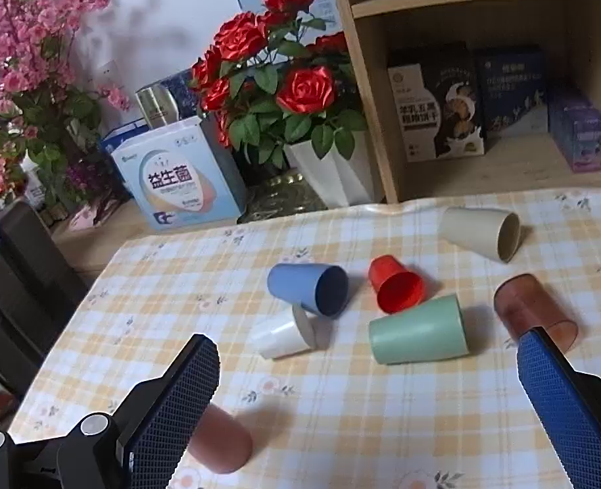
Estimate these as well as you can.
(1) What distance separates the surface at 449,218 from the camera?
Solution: 21.6 inches
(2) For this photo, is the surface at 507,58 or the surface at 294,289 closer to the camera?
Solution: the surface at 294,289
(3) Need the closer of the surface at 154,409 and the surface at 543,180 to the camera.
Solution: the surface at 154,409
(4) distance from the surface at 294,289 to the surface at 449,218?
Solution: 9.4 inches
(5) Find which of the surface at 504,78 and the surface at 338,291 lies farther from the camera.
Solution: the surface at 504,78
